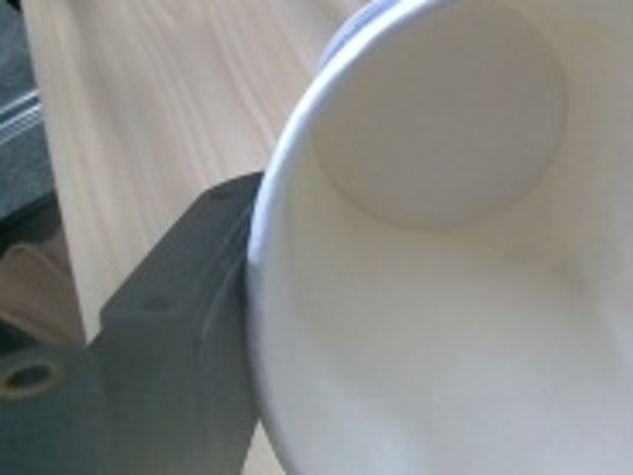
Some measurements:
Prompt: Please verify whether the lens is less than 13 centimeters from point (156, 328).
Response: yep

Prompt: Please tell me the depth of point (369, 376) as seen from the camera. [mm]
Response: 103 millimeters

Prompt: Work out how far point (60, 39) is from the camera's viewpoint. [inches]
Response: 14.4 inches

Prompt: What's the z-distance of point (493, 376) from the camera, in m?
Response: 0.112 meters

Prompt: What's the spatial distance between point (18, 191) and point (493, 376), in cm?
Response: 134.5 centimeters

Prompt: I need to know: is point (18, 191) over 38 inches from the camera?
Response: yep

